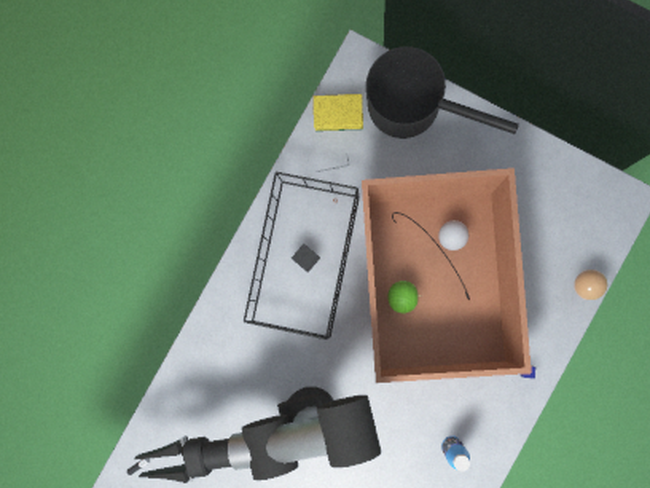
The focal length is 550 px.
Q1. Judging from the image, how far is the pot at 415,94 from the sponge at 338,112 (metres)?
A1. 0.18

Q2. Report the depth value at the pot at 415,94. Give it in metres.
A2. 1.30

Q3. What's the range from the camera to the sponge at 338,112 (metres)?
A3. 1.28

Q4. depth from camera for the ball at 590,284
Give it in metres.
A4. 1.14

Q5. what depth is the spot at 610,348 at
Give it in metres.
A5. 1.80

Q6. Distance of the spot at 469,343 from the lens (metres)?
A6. 1.21

